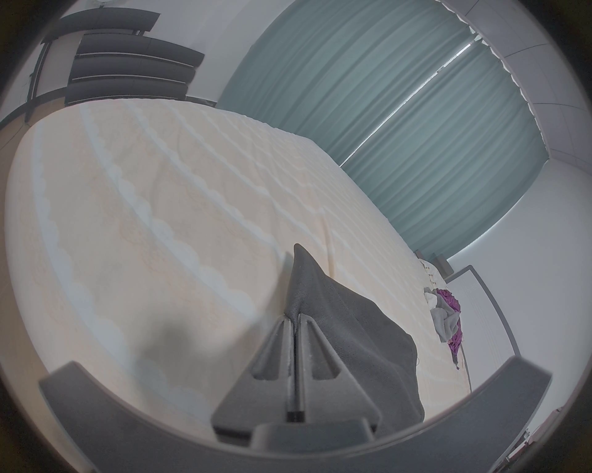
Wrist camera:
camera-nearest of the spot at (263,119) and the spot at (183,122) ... the spot at (183,122)
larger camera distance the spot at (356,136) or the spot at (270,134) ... the spot at (356,136)
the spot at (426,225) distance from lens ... 141.7 centimeters
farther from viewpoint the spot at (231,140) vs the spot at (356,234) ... the spot at (356,234)
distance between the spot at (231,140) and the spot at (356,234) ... 35.9 centimeters
